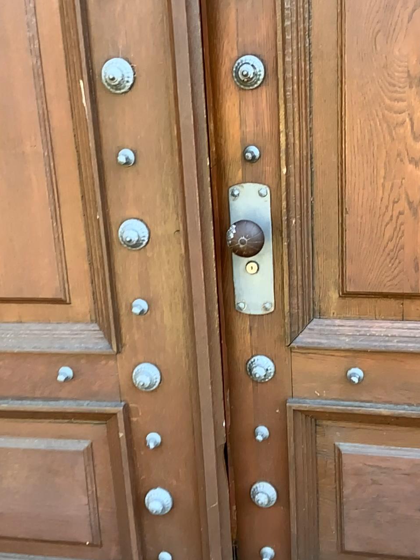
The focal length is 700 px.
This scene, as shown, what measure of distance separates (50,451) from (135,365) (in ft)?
1.03

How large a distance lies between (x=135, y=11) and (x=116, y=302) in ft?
1.86

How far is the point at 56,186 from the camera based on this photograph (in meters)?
1.40

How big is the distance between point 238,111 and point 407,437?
75 centimetres

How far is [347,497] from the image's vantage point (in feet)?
5.02

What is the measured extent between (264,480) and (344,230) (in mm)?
594

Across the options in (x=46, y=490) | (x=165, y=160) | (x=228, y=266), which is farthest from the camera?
(x=46, y=490)

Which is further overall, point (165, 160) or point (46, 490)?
point (46, 490)

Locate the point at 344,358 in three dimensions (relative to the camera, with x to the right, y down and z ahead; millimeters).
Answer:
(273, 160, 1430)

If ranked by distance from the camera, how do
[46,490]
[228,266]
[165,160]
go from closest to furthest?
[165,160], [228,266], [46,490]

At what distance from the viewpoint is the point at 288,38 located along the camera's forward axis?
50.1 inches

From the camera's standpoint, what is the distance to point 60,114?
4.43ft

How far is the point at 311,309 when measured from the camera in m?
1.43

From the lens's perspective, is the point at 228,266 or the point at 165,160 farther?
the point at 228,266

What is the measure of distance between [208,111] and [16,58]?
38 centimetres

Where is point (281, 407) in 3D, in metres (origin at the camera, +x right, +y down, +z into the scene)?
(0.15, 0.27, 1.50)

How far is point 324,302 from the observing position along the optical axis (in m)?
1.43

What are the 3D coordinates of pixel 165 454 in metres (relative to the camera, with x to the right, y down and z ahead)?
(-0.09, 0.37, 1.53)

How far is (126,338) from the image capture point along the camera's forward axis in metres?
1.47

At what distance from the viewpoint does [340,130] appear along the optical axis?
4.31 feet

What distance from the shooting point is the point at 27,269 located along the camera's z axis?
147cm

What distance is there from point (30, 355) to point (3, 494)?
1.21ft
